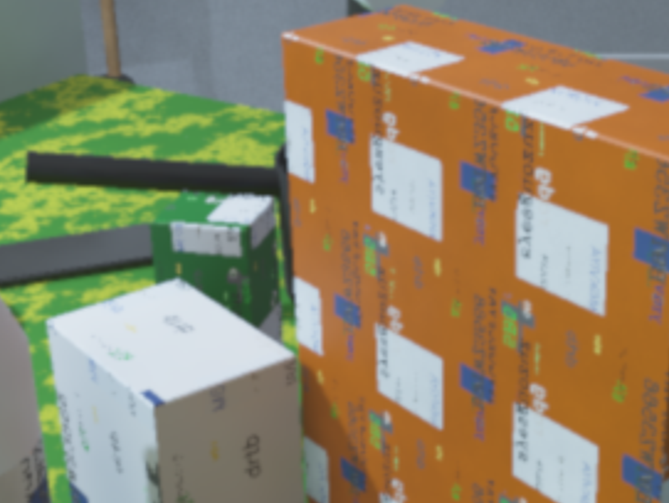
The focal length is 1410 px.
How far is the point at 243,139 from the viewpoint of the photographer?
1.293 meters

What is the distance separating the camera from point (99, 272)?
40.43 inches

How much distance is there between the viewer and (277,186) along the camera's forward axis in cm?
94.1

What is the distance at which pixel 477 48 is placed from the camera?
0.477m

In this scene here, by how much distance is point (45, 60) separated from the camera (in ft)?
4.835

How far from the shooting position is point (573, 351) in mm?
425

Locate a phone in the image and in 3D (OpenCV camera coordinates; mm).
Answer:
(67, 257), at (-199, 5, 1039)

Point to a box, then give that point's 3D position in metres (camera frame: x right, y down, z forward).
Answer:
[546, 417], at (0.066, 0.052, 0.444)

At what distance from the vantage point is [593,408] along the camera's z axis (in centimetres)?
42.4

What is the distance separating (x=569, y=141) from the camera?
0.402 meters
